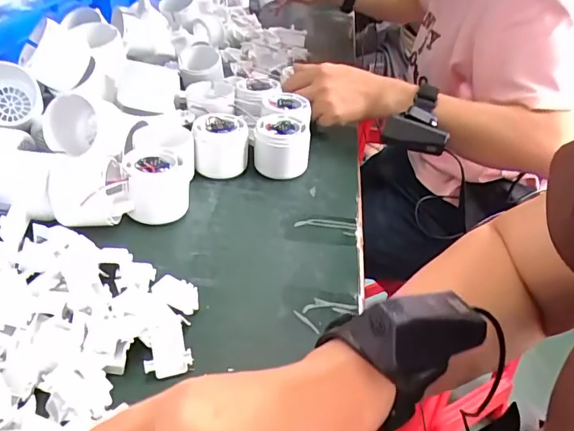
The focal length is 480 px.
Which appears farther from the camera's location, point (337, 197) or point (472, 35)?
point (472, 35)

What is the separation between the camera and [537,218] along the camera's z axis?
1.031ft

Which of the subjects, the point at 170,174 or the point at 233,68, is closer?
the point at 170,174

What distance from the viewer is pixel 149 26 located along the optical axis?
0.683 meters

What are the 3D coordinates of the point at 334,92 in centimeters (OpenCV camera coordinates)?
(5.6, -14.5, 56.6)

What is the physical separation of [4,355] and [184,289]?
121 millimetres

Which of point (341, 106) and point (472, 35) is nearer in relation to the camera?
point (341, 106)

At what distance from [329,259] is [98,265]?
0.615 ft

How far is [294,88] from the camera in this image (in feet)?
1.974

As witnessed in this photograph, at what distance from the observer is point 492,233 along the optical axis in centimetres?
35.0

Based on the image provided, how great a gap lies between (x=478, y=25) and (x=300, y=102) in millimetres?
271

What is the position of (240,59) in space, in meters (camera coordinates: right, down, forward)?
(-0.078, -0.258, 0.790)

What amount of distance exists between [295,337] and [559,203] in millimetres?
191

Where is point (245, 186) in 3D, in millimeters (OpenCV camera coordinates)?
(-43, -30, 500)

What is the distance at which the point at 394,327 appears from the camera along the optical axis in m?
0.219

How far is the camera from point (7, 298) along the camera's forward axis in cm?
32.0

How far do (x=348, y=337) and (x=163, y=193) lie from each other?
9.12 inches

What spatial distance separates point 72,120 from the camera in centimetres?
43.4

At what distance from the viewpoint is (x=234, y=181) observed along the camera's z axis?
0.507 metres

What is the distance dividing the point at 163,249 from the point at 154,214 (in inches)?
1.64

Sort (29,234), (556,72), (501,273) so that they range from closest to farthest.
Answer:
(501,273), (29,234), (556,72)

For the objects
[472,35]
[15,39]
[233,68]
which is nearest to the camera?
[15,39]

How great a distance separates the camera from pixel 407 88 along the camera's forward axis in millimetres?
588
